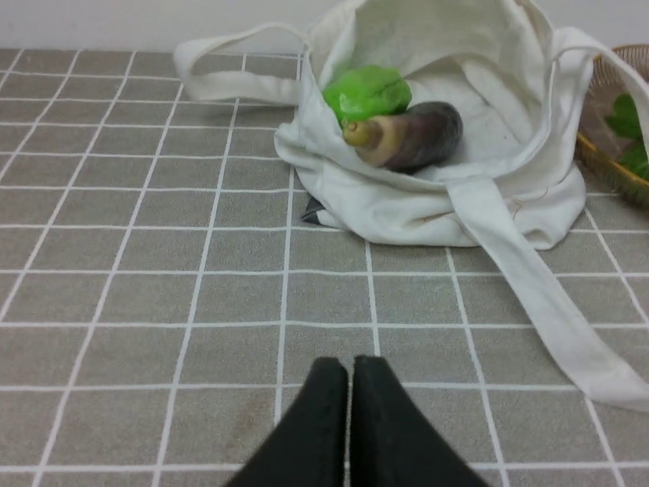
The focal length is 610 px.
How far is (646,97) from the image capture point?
0.33 meters

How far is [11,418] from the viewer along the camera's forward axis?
0.877 feet

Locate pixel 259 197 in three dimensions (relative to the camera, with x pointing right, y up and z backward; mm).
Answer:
(-41, 29, -394)

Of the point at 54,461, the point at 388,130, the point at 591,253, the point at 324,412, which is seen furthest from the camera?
the point at 591,253

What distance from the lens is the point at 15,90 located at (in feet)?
1.62

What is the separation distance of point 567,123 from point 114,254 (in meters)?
0.28

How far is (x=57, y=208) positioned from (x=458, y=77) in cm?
31.2

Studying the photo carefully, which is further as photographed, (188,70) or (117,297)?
(188,70)

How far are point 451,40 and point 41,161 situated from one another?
31.2 cm

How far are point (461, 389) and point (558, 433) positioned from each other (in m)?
0.04

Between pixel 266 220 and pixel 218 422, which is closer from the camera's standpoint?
pixel 218 422

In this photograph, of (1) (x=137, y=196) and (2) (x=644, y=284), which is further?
(1) (x=137, y=196)

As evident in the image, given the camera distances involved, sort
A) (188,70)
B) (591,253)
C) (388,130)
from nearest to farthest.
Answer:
1. (388,130)
2. (591,253)
3. (188,70)

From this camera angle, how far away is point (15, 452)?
0.837 ft

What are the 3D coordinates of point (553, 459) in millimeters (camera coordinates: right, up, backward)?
(97, -92, -256)

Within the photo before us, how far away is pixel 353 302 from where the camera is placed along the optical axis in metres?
0.32

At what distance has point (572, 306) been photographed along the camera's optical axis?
274 mm

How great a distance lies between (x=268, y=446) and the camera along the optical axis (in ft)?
0.27

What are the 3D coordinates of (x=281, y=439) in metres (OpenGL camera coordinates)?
(-0.006, -0.027, -0.085)

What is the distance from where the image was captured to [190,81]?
17.05 inches

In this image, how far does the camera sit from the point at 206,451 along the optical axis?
25.7 centimetres

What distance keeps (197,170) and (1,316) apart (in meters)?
0.16

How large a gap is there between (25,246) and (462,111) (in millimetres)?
314
